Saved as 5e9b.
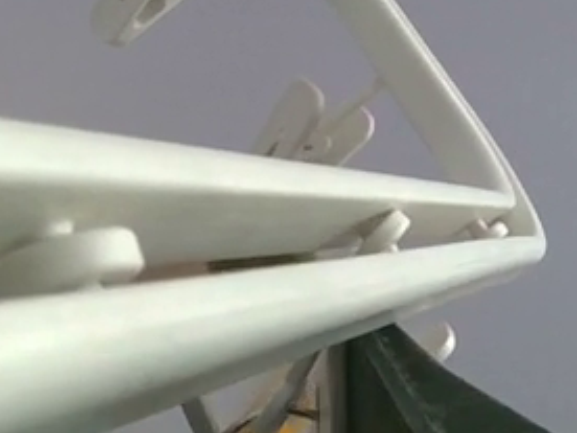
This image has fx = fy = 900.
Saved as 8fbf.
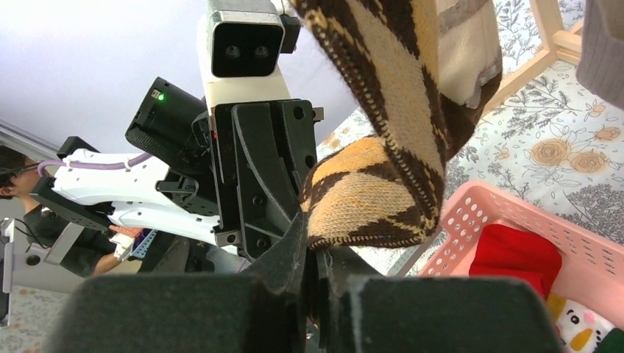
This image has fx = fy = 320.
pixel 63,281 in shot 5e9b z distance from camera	7.4 cm.
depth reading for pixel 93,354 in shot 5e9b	6.5 cm.
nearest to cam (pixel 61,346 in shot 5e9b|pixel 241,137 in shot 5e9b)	Pixel 61,346 in shot 5e9b.
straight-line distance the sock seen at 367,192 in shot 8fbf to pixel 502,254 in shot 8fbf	32.6 cm.
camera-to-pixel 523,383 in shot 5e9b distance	73.7 cm.
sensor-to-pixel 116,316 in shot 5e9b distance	7.0 cm.
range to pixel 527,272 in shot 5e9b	70.8 cm.
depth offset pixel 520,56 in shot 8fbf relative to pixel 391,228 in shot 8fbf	39.1 cm.
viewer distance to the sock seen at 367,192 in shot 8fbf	10.0 cm.
